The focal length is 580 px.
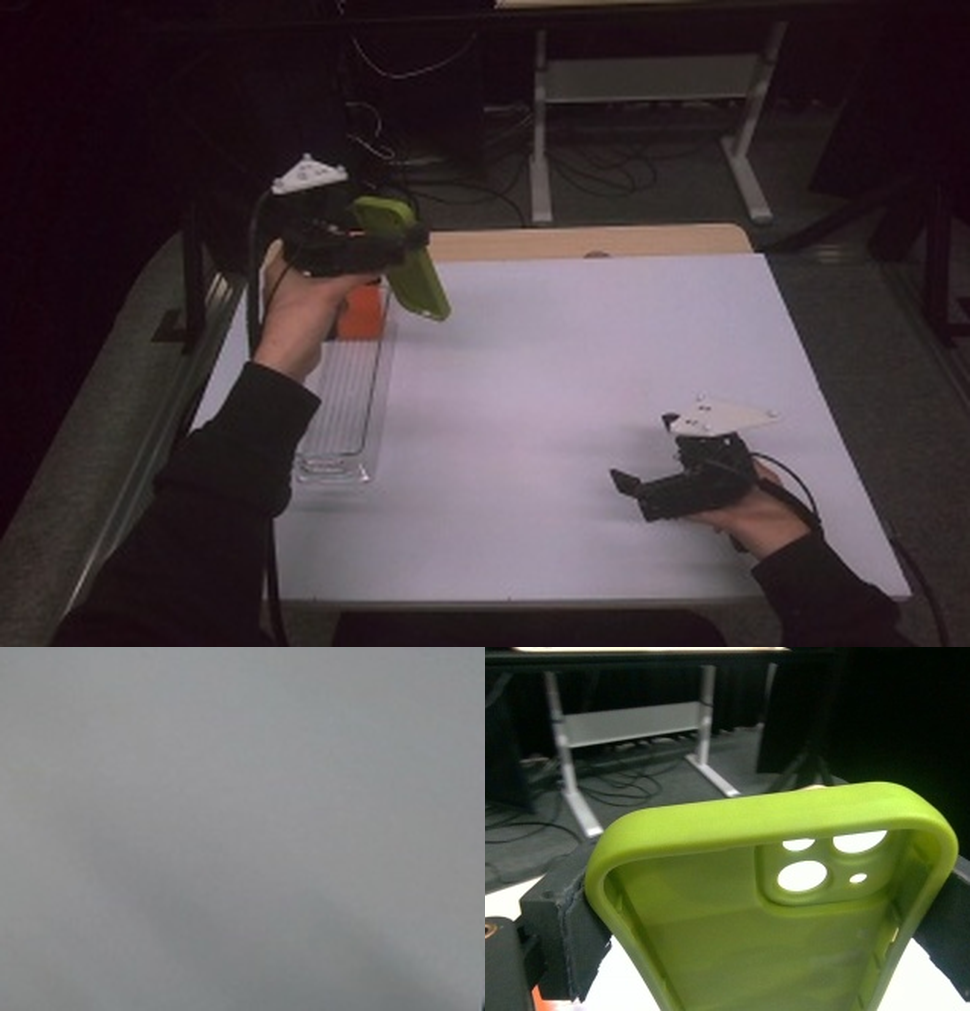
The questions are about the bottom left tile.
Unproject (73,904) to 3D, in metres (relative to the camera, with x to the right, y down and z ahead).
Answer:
(-0.050, 0.022, 0.165)

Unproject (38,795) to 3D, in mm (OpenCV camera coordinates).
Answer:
(-70, -12, 194)

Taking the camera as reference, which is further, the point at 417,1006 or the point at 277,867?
the point at 277,867

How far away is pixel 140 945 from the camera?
6.26 inches

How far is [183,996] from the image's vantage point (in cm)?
15.0

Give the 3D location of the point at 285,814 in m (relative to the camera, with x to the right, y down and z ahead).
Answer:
(0.013, -0.005, 0.197)

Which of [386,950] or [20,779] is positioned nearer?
[386,950]

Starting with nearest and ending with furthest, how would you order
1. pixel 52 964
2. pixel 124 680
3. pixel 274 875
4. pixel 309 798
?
pixel 52 964 < pixel 274 875 < pixel 309 798 < pixel 124 680

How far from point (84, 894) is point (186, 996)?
4.5 cm

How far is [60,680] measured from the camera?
0.784ft

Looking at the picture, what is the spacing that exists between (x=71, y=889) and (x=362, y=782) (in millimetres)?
106

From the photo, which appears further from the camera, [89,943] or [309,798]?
[309,798]

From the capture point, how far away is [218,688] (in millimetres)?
242

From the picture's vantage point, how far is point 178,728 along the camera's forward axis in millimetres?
223

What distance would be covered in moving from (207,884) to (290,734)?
0.077 metres

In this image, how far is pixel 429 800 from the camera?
0.679 feet

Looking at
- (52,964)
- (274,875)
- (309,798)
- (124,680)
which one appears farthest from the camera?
(124,680)

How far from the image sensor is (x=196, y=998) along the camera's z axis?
0.150 meters

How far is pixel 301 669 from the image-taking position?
25.4cm

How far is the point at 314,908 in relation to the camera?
173mm

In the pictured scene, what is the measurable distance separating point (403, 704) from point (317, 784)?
0.194 feet

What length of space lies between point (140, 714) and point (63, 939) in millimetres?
103

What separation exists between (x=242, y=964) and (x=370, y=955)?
0.115ft
